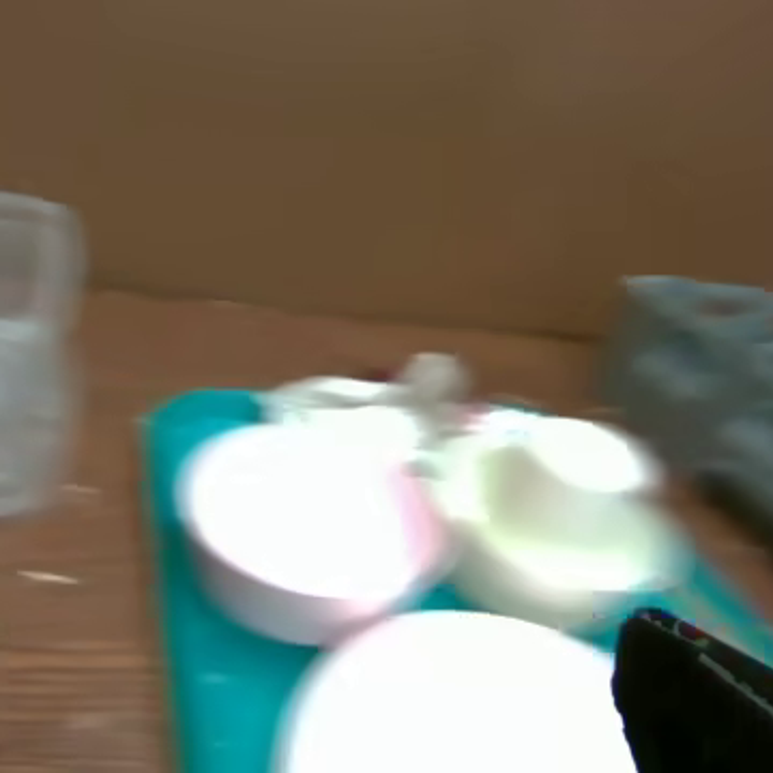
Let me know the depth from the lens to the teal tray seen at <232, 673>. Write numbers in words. twenty-nine centimetres
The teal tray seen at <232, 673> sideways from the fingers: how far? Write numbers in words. left: two centimetres
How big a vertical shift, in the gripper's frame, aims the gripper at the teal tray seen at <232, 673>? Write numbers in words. down: sixteen centimetres
